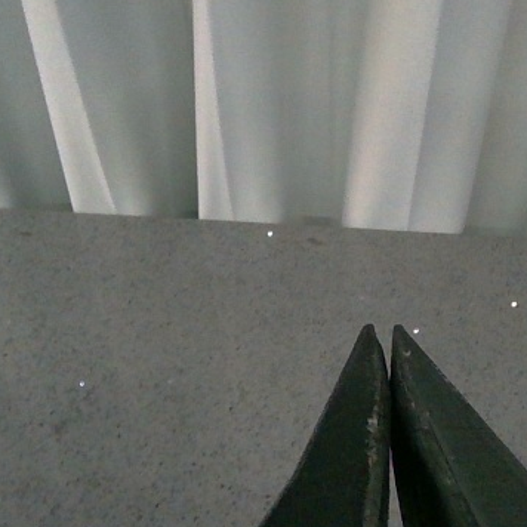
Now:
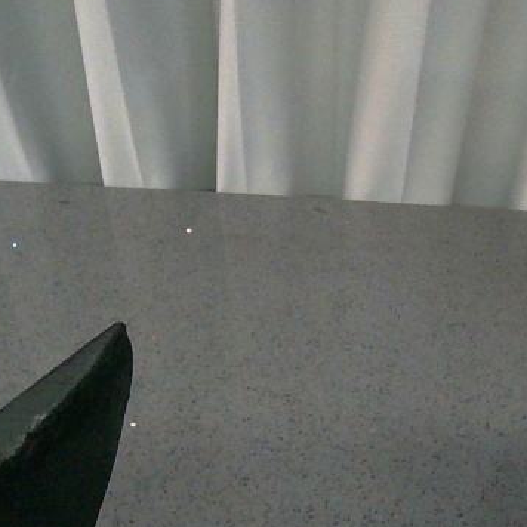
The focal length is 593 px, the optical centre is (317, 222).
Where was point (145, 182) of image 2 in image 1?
[118, 208]
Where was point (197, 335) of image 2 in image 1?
[166, 411]
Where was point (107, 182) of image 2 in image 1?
[76, 208]
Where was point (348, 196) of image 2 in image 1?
[347, 223]
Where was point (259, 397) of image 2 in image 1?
[234, 499]
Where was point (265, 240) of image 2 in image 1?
[251, 281]
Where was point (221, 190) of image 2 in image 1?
[203, 216]
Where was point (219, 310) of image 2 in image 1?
[193, 376]
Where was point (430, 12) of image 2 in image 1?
[441, 19]
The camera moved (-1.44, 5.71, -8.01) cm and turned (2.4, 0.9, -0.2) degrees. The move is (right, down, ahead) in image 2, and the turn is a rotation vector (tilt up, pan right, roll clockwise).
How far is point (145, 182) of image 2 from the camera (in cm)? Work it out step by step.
Same point in image 1: (118, 208)
Lens distortion: small
With the camera's turn undone = (118, 208) rotated by (-2.4, -0.9, 0.2) degrees = (108, 232)
Disparity in y = 232 - 182 = 50 px
Pixels from centre = 232 - 222 = 10 px
Depth = (focal length * move down - pixels from centre * move ahead) / disparity = (593 * 5.71 - 10 * (-8.01)) / 50 = (3386.03 - (-80.1)) / 50 = 3466.13 / 50 = 69.3 cm
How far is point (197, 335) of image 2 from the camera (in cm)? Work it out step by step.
Same point in image 1: (166, 411)
Lens distortion: small
With the camera's turn undone = (166, 411) rotated by (-2.4, -0.9, 0.2) degrees = (153, 439)
Disparity in y = 439 - 335 = 104 px
Pixels from centre = 439 - 222 = 217 px
Depth = (focal length * move down - pixels from centre * move ahead) / disparity = (593 * 5.71 - 217 * (-8.01)) / 104 = (3386.03 - (-1738.17)) / 104 = 5124.2 / 104 = 49.3 cm
